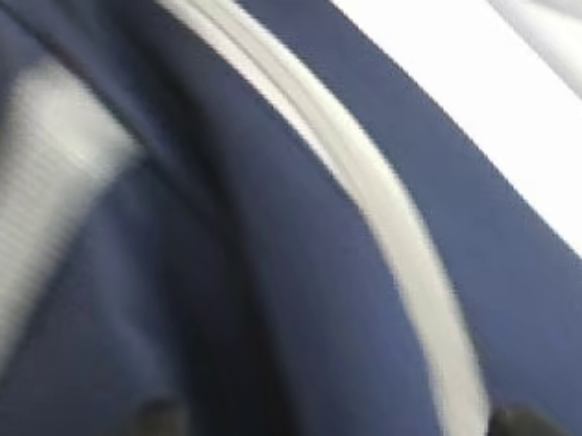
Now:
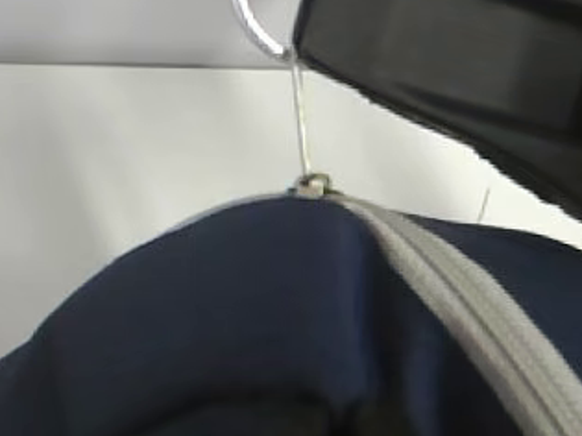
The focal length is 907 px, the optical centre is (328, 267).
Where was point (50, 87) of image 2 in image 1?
out of view
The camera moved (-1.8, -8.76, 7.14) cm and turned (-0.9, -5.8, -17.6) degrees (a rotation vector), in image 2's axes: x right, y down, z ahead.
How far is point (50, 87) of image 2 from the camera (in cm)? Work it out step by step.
Match in image 1: out of view, so can't triangulate
Depth by eye ≈ 38.0 cm
